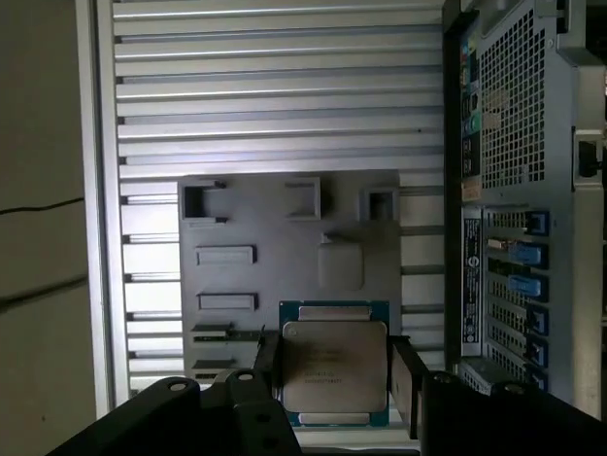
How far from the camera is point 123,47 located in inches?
15.01

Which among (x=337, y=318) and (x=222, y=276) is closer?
(x=337, y=318)

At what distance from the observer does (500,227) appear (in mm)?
327

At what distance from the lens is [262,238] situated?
378mm

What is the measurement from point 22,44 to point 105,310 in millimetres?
1243

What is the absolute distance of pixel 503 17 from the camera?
276 millimetres

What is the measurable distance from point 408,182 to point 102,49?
0.332 m

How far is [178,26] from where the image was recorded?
0.379 m

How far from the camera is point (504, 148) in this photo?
28.0cm

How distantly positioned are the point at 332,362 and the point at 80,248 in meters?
1.275

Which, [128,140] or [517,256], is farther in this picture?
[128,140]

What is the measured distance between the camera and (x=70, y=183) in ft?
3.940

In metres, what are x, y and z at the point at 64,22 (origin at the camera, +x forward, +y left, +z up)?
(1.200, 0.749, 0.642)

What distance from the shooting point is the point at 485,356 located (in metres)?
0.354

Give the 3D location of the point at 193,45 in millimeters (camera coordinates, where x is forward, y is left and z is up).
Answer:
(380, 109, 181)

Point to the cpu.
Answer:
(334, 356)

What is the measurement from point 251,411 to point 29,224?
1402 mm

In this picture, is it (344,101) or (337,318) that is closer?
(337,318)
